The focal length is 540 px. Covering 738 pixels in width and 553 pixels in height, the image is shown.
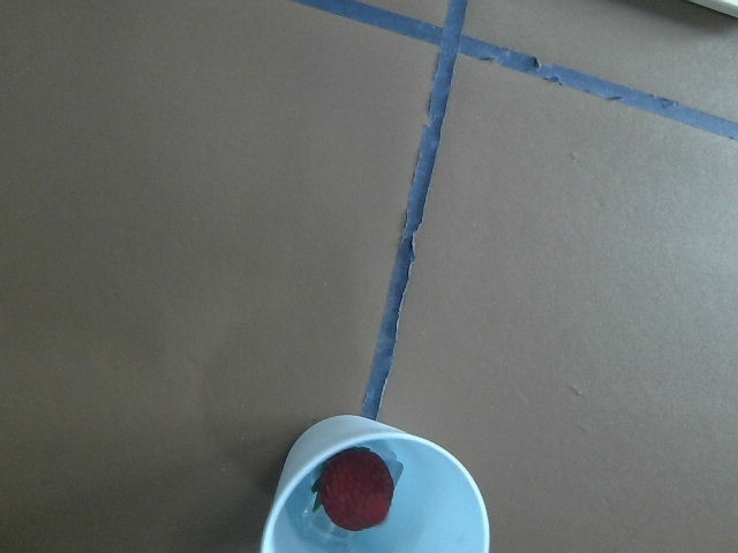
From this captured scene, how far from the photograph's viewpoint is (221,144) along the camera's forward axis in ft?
0.834

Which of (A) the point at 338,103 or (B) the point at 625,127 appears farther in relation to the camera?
(B) the point at 625,127

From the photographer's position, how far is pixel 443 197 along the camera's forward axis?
27.4 cm

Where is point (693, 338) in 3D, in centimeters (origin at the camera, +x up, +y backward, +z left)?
(-3.3, -30.0, -18.2)

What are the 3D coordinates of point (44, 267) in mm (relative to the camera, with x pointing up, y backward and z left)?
(5, -238, 145)

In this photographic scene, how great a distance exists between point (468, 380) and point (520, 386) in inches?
1.14

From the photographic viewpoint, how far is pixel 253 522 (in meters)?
0.252

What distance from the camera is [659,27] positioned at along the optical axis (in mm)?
301

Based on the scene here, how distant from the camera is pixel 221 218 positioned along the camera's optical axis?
25.3 centimetres

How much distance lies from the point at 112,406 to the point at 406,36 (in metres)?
0.228

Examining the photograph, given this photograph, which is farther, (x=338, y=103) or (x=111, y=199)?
(x=338, y=103)

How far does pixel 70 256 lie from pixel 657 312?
11.81 inches

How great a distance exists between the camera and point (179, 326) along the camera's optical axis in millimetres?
249

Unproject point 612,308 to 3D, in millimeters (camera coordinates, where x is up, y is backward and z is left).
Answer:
(-15, -291, -132)

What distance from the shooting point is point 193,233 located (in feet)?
0.823

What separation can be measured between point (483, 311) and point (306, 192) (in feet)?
0.356

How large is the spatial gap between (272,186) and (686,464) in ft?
0.888

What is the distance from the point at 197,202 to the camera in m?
0.252

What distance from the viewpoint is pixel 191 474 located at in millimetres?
248

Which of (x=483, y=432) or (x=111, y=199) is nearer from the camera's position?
(x=111, y=199)

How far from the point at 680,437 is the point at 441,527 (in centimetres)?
16.6
